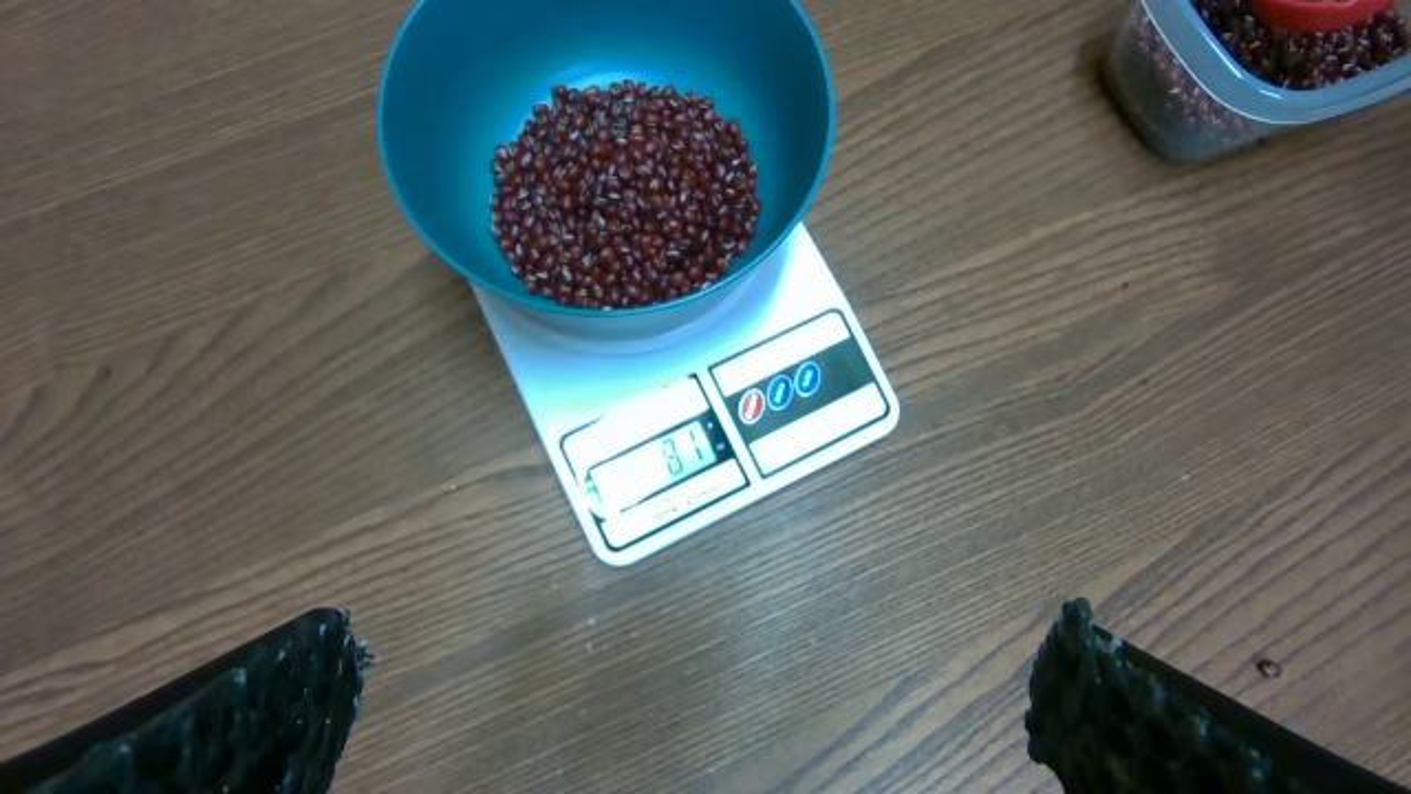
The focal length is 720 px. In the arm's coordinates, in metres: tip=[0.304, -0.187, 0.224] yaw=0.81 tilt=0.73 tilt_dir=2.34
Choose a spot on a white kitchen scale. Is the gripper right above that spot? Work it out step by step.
White kitchen scale: pixel (847, 365)
Spot straight below the gripper: (681, 614)
Offset right in the picture ≈ 0.073 m
Offset up in the picture ≈ 0.111 m
Picture right, in the arm's axes = (cos(yaw), sin(yaw)) = (cos(0.81), sin(0.81)) = (0.689, 0.724)
Picture up, in the arm's axes = (-sin(yaw), cos(yaw)) = (-0.724, 0.689)
Move = offset right × picture right + offset up × picture up = 0.073 × (0.689, 0.724) + 0.111 × (-0.724, 0.689) = (-0.030, 0.129) m
New position = tip + move = (0.304, -0.187) + (-0.030, 0.129) = (0.274, -0.058) m
Distance to move = √((-0.030)² + 0.129²) = 0.132 m
Lined up (within 0.02 m)? 0.132 ≥ 0.02, so no
